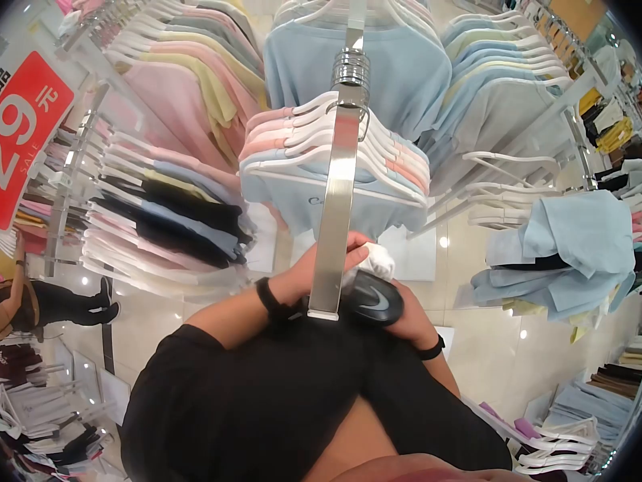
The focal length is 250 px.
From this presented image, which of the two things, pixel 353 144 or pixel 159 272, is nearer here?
pixel 353 144

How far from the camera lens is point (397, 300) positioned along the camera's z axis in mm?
364

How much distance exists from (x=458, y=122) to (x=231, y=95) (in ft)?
1.81

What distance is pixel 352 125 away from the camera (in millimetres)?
235

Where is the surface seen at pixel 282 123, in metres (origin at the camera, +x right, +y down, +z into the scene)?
(-0.070, -0.221, 0.423)

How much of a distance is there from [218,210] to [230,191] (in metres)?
0.07

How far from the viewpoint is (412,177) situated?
0.44 metres

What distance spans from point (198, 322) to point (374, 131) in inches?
16.51

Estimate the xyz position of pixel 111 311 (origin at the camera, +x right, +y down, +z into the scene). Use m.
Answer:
(-1.557, 0.543, 1.301)

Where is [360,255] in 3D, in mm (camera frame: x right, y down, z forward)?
(55, 20, 346)

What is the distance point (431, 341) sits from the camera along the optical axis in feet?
1.25

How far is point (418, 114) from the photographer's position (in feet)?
1.62

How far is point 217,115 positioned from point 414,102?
47.3 cm

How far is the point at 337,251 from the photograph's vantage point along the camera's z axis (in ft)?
0.68

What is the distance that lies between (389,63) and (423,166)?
22.0 cm

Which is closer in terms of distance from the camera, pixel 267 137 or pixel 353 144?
pixel 353 144

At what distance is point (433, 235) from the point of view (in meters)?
1.48

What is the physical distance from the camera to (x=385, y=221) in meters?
0.60

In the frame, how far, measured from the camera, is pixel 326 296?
0.20 meters

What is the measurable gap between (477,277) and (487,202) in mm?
171
